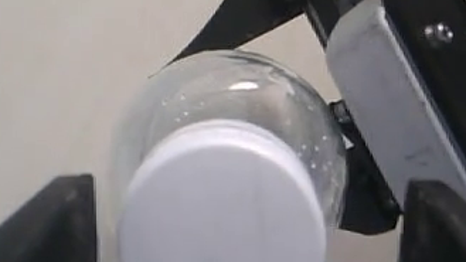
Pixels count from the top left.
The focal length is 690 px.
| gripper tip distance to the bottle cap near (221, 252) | 1 cm |
